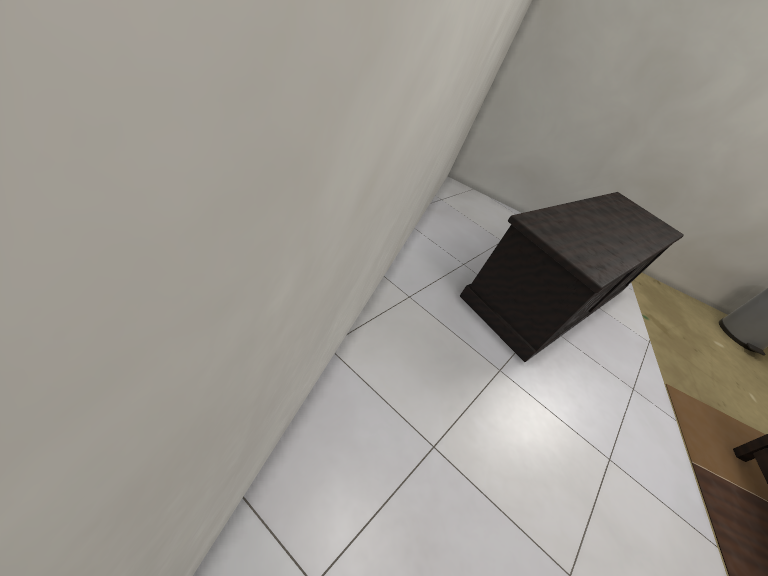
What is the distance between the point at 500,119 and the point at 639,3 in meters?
0.768

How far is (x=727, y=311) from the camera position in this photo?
2368 mm

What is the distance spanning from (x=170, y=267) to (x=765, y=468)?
1.998 m

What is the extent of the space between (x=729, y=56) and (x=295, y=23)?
2.472m

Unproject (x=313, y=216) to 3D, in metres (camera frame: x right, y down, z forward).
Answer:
(-0.068, -0.069, 0.350)

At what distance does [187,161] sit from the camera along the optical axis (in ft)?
0.528

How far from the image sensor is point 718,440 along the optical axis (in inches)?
57.65

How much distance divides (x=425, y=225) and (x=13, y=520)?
6.082 ft

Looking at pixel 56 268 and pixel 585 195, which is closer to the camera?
pixel 56 268

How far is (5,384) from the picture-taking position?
0.131m

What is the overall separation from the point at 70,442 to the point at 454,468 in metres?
1.009

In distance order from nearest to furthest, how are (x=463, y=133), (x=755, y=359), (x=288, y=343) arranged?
(x=288, y=343), (x=463, y=133), (x=755, y=359)

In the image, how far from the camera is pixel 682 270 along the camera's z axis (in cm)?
232.1

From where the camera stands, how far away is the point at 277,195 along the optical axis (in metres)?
0.258

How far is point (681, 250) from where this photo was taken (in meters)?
2.258

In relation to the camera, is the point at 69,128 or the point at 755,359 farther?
the point at 755,359

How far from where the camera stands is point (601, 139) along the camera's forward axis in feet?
6.813

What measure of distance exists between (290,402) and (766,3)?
253.3cm

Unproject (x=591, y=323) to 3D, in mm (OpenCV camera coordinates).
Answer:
(1013, 173, 1774)

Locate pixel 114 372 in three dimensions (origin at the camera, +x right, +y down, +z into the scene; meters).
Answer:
(-0.137, 0.043, 0.184)

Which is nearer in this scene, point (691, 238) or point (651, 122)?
point (651, 122)

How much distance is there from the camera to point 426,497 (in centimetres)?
94.0

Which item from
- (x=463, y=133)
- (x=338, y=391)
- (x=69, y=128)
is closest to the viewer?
(x=69, y=128)
